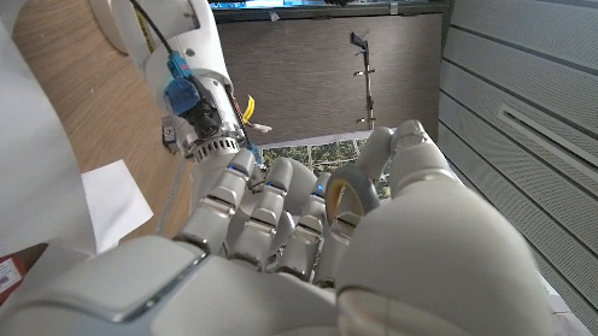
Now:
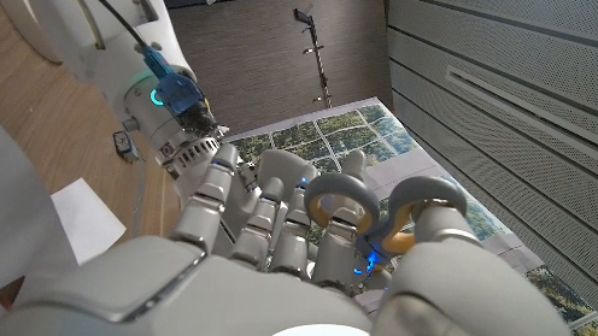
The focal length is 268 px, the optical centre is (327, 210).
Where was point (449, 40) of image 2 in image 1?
[506, 78]
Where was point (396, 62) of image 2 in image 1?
[446, 93]
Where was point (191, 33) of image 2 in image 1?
[252, 45]
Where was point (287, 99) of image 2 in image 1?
[331, 116]
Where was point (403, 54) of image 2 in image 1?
[454, 87]
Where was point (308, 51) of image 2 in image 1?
[358, 73]
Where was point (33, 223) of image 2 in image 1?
[58, 193]
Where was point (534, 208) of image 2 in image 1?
[585, 271]
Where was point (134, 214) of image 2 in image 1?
[167, 203]
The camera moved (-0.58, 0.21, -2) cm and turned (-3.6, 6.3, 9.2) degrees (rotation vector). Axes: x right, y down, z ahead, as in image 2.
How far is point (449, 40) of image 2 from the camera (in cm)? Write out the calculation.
Match in image 1: (506, 78)
Lens distortion: small, but non-square pixels can throw off triangulation
Estimated depth ≈ 161.3 cm
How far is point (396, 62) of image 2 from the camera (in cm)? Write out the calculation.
Match in image 1: (446, 93)
Lens distortion: small, but non-square pixels can throw off triangulation
Estimated depth ≈ 213.5 cm
